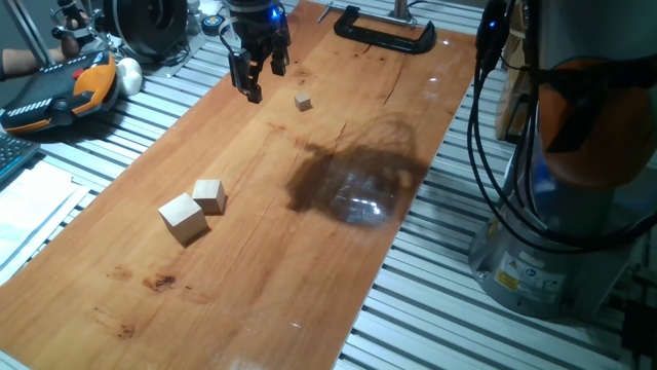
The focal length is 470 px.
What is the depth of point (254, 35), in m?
0.73
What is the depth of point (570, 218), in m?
0.65
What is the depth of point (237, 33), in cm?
74.1
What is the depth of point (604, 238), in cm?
66.2
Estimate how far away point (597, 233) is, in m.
0.65
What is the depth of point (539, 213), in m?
0.67
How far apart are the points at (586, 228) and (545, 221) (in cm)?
5.3
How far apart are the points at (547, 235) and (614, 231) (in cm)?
9.8
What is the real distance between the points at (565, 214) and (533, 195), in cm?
4.8
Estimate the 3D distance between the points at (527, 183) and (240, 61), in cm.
46.8
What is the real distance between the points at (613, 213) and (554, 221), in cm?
8.0
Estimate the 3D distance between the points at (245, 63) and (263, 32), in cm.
5.4
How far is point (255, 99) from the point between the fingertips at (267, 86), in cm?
5.1
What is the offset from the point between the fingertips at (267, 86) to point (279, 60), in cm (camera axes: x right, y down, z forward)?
2.2, -4.8, 0.1
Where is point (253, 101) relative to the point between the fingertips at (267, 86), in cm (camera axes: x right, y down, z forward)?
-1.9, 3.3, -4.1
